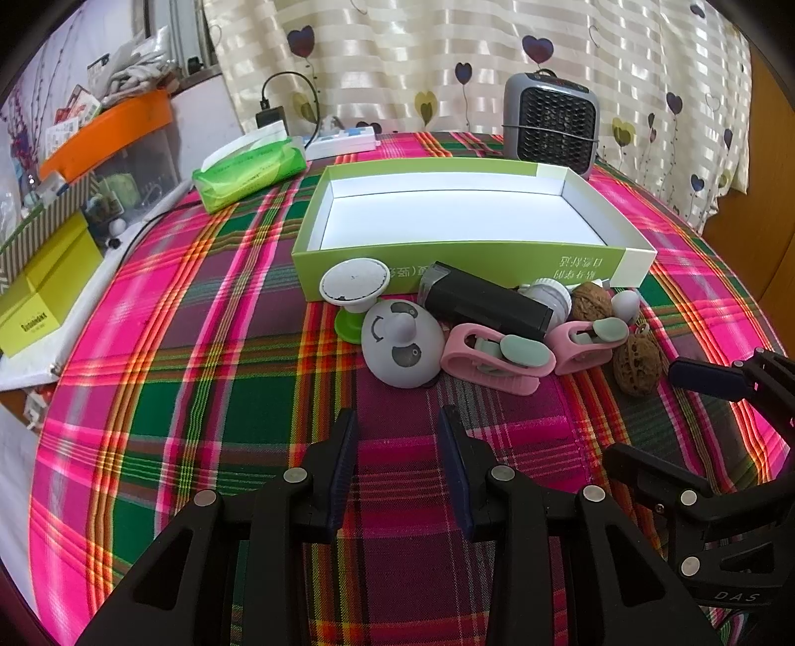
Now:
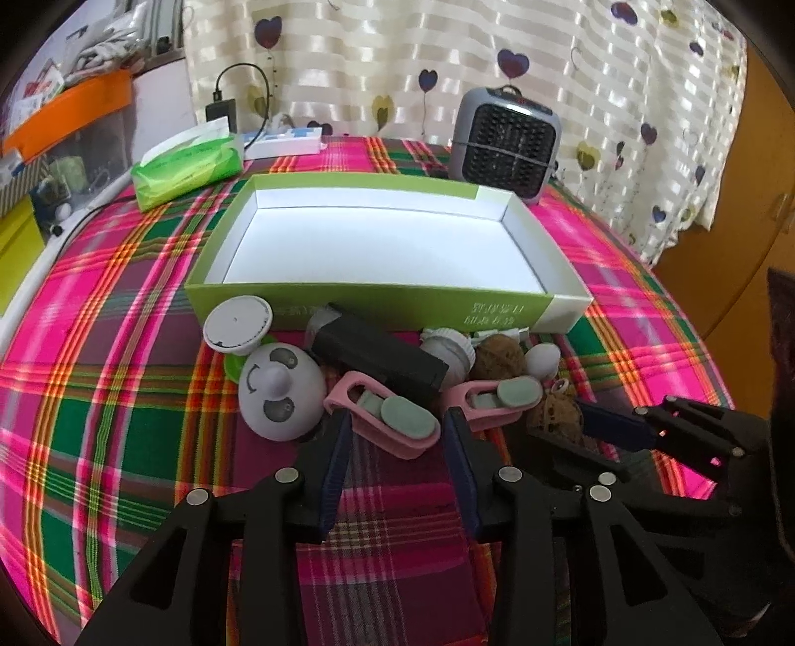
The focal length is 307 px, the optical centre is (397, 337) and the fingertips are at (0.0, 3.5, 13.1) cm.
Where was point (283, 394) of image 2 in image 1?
[410, 340]
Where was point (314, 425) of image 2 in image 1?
[435, 373]
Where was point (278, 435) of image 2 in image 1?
[405, 382]
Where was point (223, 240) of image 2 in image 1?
[314, 221]
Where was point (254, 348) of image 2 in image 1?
[373, 303]
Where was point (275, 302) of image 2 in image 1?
[387, 263]
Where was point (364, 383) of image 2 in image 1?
[477, 332]
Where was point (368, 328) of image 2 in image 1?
[478, 280]
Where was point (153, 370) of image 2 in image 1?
[254, 343]
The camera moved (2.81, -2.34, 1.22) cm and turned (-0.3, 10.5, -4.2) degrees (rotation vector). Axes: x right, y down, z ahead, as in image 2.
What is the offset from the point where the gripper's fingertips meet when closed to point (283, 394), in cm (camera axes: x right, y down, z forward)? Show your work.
In image 1: (410, 340)
Lens distortion: too large to triangulate
Depth by eye ≈ 12.0 cm
Right of the camera ≈ -4.7 cm
Down from the camera ≈ 2.4 cm
From the fingertips = (right, down, depth) − fingertips = (-4.7, 2.4, 12.0) − (0.0, 3.5, 13.1) = (-4.7, -1.1, -1.1) cm
Is that point where the fingertips would close? maybe
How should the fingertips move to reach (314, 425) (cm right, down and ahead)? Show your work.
In image 1: (435, 373)
Lens distortion: too large to triangulate
Depth by eye ≈ 12.7 cm
Right of the camera ≈ -3.6 cm
Down from the camera ≈ 3.8 cm
From the fingertips = (right, down, depth) − fingertips = (-3.6, 3.8, 12.7) − (0.0, 3.5, 13.1) = (-3.6, 0.3, -0.4) cm
Is that point where the fingertips would close? maybe
